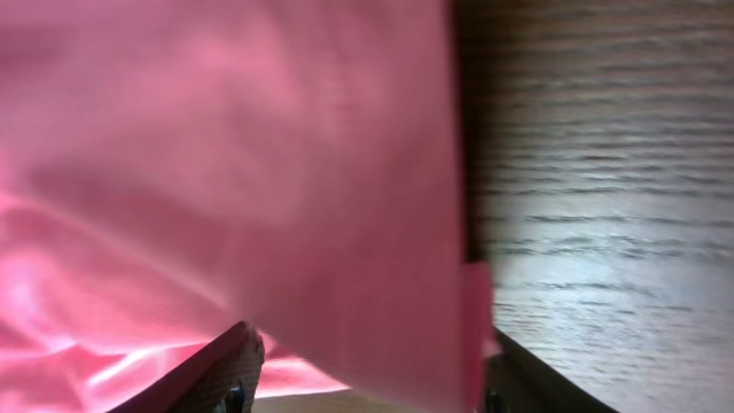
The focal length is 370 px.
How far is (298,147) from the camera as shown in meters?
0.071

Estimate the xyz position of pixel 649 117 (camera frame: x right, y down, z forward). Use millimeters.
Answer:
(53, -16, 68)

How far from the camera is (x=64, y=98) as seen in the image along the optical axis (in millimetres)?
77

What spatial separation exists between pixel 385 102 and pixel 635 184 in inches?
2.11

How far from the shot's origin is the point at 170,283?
0.091 meters

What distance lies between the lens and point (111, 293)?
94 mm

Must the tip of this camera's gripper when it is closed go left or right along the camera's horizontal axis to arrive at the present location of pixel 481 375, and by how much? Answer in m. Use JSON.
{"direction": "right", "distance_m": 0.027}

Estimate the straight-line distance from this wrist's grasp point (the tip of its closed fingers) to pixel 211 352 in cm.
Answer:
3.7

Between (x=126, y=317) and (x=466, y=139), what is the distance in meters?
0.094

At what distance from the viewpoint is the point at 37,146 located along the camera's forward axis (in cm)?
8.3

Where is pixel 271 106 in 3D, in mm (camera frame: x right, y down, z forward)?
(-17, -18, 68)

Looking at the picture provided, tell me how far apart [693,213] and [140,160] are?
0.116 m

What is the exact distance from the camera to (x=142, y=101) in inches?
2.90

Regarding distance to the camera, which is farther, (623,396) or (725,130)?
(623,396)

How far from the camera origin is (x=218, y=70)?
67 millimetres

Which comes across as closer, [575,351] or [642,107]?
[642,107]

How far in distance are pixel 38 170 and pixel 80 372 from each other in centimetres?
6.4

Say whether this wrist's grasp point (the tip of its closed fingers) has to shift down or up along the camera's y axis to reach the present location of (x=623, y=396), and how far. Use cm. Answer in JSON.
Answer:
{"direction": "down", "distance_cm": 1.8}

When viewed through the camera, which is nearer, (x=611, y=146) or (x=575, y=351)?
(x=611, y=146)

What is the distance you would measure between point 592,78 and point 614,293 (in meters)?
0.051

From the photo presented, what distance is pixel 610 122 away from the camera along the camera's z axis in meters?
0.070

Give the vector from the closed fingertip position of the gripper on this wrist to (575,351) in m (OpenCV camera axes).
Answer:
(0.056, 0.004, 0.003)

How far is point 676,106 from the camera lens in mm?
67

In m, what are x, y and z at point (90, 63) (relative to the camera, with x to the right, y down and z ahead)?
(-0.054, -0.028, 0.072)

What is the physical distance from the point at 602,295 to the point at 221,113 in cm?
9.4
